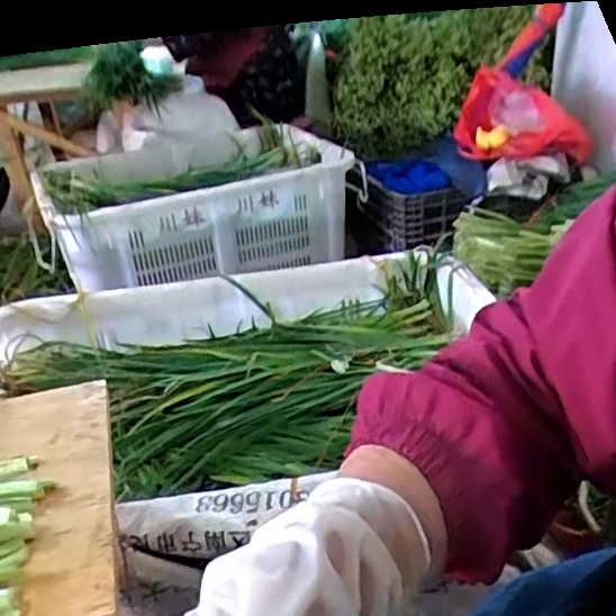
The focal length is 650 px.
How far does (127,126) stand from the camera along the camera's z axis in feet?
4.852

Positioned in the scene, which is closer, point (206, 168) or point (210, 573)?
point (210, 573)

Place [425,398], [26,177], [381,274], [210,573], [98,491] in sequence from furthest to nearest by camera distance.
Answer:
[26,177]
[381,274]
[98,491]
[425,398]
[210,573]

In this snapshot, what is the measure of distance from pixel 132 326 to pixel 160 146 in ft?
2.204

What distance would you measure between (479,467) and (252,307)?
0.683 m

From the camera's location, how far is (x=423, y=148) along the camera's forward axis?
1.591 m

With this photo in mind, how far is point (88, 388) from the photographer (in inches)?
17.39

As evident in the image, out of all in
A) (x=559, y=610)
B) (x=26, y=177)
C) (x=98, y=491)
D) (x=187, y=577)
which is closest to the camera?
(x=559, y=610)

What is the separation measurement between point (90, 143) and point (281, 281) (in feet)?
4.050

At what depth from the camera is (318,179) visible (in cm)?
131.3

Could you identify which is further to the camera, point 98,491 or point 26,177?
point 26,177

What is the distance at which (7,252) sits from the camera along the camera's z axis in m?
1.469

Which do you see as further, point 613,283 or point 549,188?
point 549,188

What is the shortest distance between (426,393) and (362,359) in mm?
534

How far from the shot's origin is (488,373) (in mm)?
298

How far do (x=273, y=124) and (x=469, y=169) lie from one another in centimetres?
49.8

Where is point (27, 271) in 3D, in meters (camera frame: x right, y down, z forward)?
(-0.606, -0.079, 1.403)

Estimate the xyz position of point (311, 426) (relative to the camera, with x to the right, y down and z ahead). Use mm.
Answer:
(5, 139, 761)

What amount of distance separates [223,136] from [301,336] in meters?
0.765

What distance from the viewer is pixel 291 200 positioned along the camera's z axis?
1314mm

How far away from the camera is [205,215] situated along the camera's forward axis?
123.0 centimetres

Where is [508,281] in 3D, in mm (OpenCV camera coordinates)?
(333, -44, 1076)

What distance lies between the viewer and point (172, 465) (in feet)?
2.413
